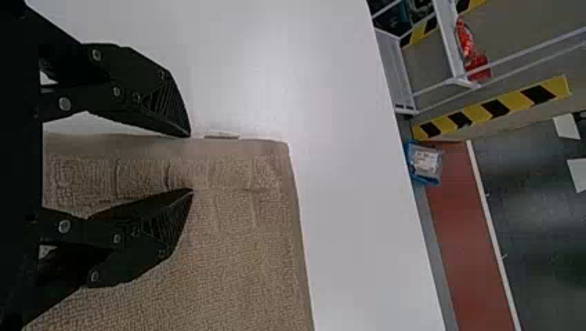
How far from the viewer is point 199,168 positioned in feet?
0.71

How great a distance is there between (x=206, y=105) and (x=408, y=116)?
1.97 meters

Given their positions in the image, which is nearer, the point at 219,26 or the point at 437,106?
the point at 219,26

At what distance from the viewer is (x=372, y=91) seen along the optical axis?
36.4 centimetres

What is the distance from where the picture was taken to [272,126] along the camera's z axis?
0.27 metres

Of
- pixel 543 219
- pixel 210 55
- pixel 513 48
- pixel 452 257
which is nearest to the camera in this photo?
pixel 210 55

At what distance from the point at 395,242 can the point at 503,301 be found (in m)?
2.80

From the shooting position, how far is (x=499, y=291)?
2390 millimetres

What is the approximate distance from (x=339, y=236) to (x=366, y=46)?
24.4 cm

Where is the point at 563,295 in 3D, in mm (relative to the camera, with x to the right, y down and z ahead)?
(2941, 1438, 3236)

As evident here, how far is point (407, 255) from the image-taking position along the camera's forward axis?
13.17 inches

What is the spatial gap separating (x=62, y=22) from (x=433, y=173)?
6.253 feet

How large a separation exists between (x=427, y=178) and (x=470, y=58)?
28.44 inches

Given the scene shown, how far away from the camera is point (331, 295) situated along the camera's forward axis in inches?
10.36

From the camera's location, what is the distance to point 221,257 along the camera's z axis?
0.21 m

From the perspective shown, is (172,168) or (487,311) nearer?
(172,168)

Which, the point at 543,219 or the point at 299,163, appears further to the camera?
the point at 543,219

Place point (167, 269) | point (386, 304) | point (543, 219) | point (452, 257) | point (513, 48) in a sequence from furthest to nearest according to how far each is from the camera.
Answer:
1. point (543, 219)
2. point (452, 257)
3. point (513, 48)
4. point (386, 304)
5. point (167, 269)

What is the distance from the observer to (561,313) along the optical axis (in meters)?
3.08

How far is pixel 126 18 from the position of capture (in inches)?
8.28

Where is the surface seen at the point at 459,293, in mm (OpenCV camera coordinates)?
(1140, 886, 2033)

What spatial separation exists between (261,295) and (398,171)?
223 mm

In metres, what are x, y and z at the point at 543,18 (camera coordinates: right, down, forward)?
(1.223, -0.713, 1.448)
